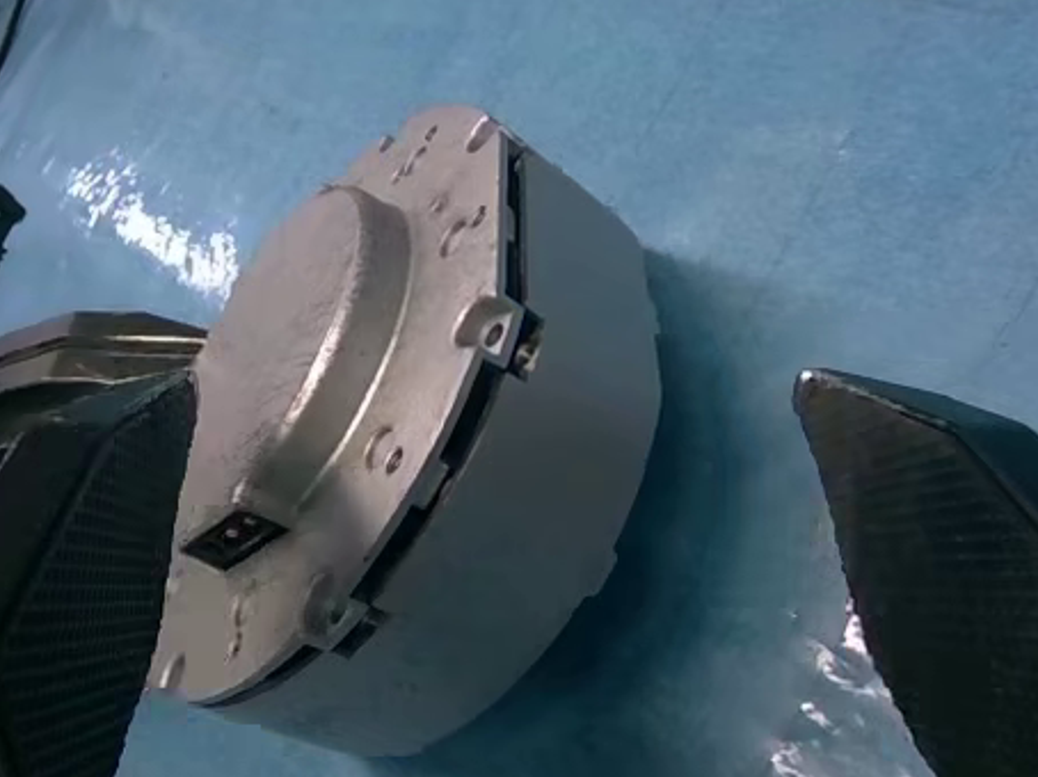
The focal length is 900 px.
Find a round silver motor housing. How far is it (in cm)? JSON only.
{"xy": [430, 382], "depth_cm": 11.3}
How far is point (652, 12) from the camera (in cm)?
20.2
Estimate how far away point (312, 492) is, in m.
0.120
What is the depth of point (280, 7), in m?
0.336
